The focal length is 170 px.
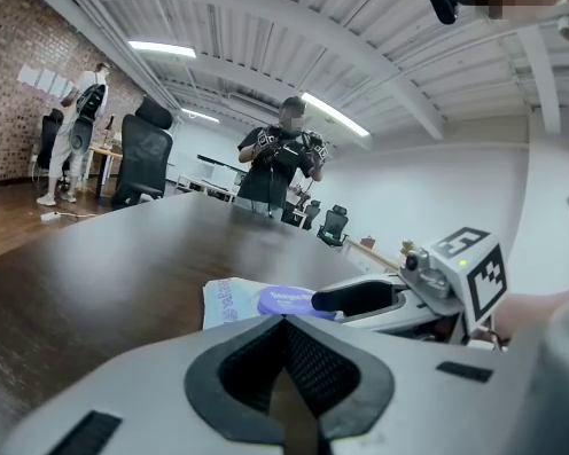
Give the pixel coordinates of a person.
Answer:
(282, 162)

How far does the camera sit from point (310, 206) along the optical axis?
437.3 centimetres

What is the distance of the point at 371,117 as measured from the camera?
8.993 feet

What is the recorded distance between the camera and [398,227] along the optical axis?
2.483 m

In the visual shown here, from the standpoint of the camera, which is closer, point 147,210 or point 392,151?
point 147,210

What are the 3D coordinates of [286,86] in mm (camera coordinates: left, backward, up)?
(-43, -2712, 2637)

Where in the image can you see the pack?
[252, 301]

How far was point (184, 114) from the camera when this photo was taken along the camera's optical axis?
4451 mm

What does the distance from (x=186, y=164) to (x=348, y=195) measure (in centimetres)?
332.4

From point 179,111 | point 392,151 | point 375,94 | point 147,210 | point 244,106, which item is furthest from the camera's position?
point 179,111

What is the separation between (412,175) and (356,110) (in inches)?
61.90

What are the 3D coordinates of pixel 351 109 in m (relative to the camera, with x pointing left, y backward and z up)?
(-1.259, -2.765, 2.209)

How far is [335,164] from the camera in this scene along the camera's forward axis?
465.6cm

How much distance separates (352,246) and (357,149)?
2.996m

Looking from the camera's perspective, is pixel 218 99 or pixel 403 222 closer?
pixel 403 222

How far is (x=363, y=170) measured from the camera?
354.5cm

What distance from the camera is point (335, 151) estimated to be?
4806mm

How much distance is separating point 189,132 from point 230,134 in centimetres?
130.7

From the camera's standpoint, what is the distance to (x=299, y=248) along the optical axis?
64.8 cm
